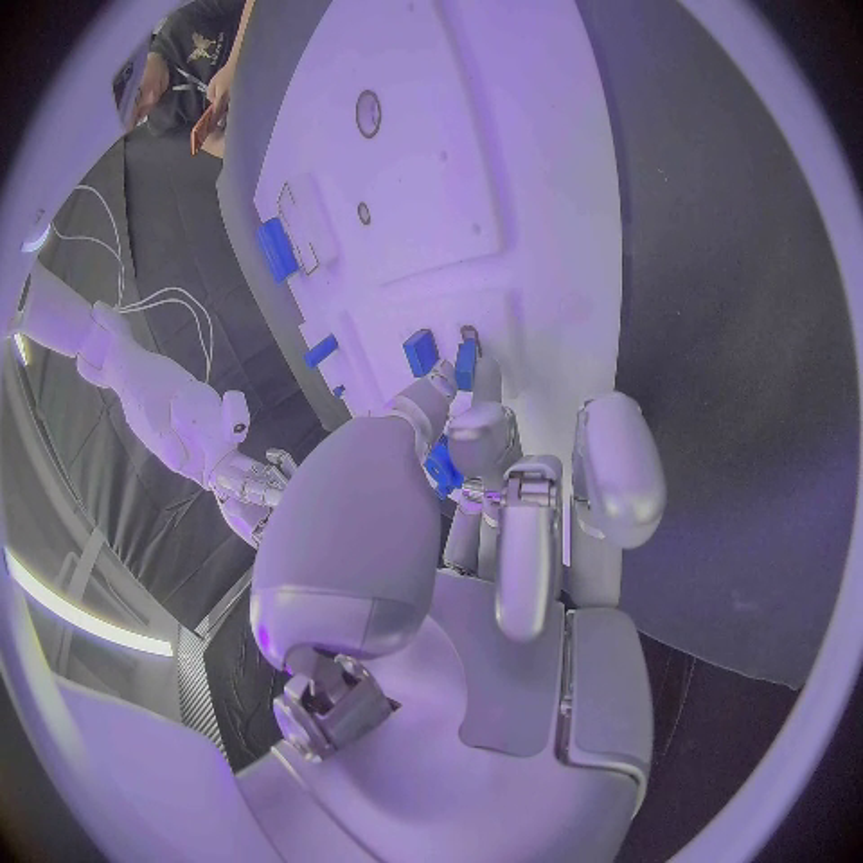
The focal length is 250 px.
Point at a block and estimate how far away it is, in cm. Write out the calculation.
Location: (419, 353)
Opposite edges: (406, 358), (438, 346)
Size in the image = sqrt((438 - 406)^2 + (358 - 346)^2) = 34 px
Physical size: about 2.2 cm
Depth = focal length * physical size / size in the image = 250 * 2.2 / 34 = 16.2 cm
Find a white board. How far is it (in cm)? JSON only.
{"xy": [468, 218], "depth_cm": 9.3}
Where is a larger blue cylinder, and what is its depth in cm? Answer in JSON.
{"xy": [277, 249], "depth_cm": 20.7}
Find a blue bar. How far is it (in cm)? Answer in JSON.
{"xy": [322, 353], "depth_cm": 24.3}
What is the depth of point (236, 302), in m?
0.71
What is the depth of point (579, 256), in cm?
7.8
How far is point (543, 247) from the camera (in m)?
0.09
